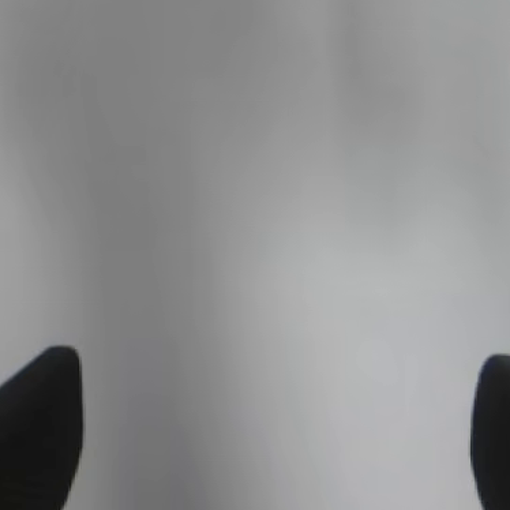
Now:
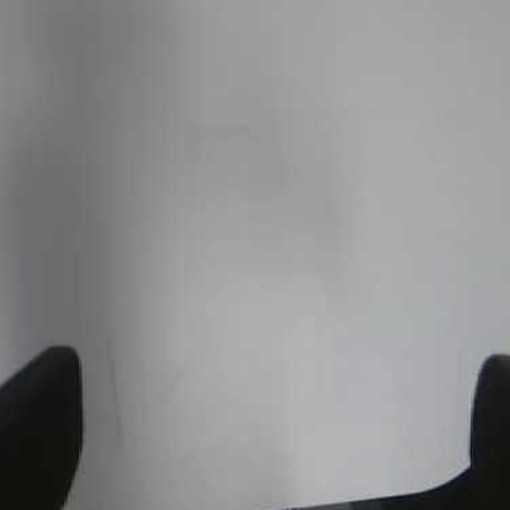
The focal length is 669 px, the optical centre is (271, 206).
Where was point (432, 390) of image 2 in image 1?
out of view
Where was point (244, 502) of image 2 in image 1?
out of view
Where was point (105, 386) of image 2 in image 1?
out of view
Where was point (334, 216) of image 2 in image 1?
out of view
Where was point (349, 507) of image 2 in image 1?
out of view
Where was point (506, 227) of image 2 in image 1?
out of view
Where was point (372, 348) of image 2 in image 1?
out of view
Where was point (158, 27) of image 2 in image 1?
out of view
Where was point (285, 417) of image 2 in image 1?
out of view
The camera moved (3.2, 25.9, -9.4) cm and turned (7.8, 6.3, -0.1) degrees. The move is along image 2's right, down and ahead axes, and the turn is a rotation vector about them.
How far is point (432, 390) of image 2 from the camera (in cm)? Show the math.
Match in image 1: out of view, so can't triangulate
Estimated depth: about 30.3 cm
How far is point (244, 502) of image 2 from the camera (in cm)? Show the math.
Match in image 1: out of view, so can't triangulate
Estimated depth: about 29.8 cm
